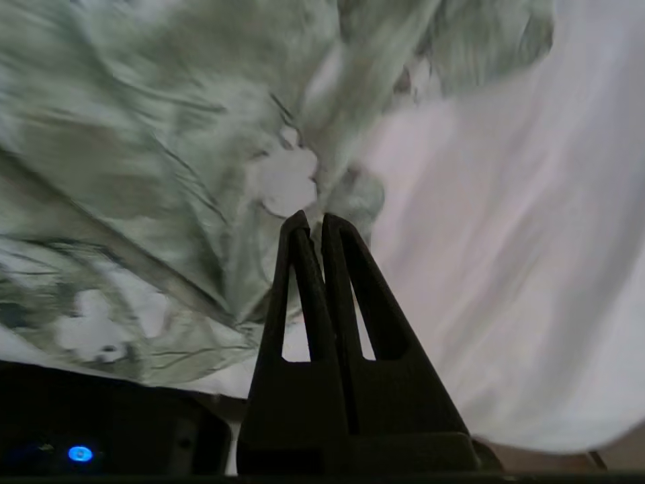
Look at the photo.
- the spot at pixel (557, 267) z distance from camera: 25.4 centimeters
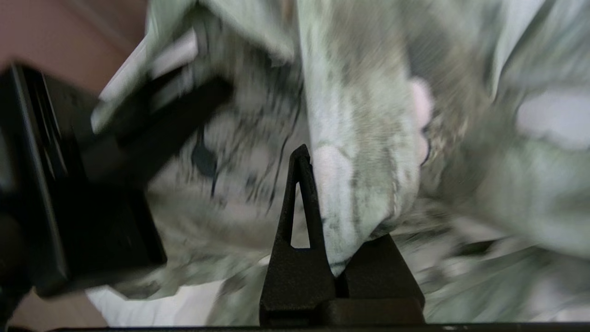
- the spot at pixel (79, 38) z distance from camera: 107.1 centimeters
